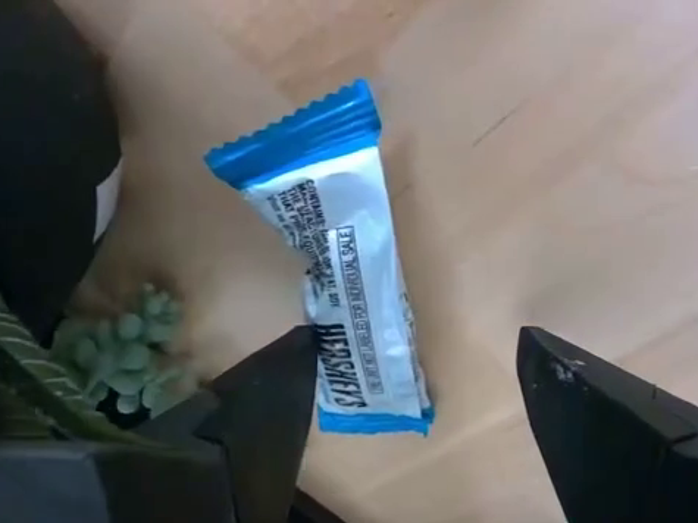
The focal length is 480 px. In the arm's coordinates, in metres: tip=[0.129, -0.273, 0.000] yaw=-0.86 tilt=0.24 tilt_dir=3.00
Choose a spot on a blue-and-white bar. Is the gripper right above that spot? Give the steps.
Blue-and-white bar: at (344, 265)
Where the gripper would land: (423, 347)
Offset right in the picture ≈ -0.017 m
Offset up in the picture ≈ 0.023 m
Picture right, in the arm's axes = (cos(yaw), sin(yaw)) = (cos(-0.86), sin(-0.86)) = (0.652, -0.758)
Picture up, in the arm's axes = (-sin(yaw), cos(yaw)) = (0.758, 0.652)
Move = offset right × picture right + offset up × picture up = -0.017 × (0.652, -0.758) + 0.023 × (0.758, 0.652) = (0.006, 0.028) m
Target = tip + move = (0.129, -0.273) + (0.006, 0.028) = (0.135, -0.245) m
Length of the move = √(0.006² + 0.028²) = 0.029 m
Lined up (within 0.02 m)? 0.029 ≥ 0.02, so no
